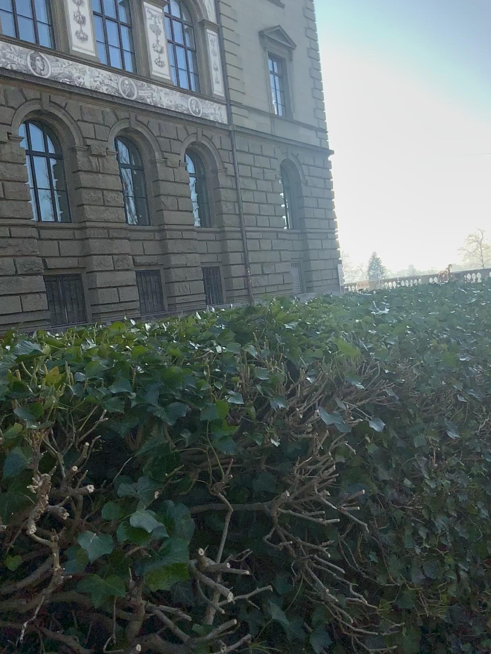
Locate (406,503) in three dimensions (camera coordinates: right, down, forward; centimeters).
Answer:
(50, 57, 167)

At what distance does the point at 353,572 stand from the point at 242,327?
0.75 metres

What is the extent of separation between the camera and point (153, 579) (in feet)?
2.72

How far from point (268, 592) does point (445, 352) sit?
1.23 metres

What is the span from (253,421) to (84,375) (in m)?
0.42

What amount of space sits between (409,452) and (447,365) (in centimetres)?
47

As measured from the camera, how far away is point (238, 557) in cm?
139

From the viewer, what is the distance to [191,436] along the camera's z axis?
1070 mm

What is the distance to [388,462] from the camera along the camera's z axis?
1669 millimetres

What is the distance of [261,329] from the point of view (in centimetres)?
155

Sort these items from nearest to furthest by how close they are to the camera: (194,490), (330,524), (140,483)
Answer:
(140,483) < (194,490) < (330,524)

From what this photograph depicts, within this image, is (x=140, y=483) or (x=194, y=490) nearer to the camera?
(x=140, y=483)

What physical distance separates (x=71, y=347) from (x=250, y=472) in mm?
596

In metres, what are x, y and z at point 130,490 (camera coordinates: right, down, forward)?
(-0.19, 0.28, 0.88)

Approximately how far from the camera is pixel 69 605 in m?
1.01

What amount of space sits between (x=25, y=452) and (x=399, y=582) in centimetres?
124

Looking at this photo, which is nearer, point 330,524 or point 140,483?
point 140,483

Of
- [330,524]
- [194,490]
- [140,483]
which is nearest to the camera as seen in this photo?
[140,483]

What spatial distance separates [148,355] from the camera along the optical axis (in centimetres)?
114

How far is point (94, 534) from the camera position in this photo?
92 cm

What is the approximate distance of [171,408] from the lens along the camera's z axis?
3.36 feet

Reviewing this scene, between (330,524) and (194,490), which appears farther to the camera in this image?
(330,524)

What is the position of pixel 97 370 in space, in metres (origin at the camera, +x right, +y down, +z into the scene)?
(-0.28, 0.10, 1.03)
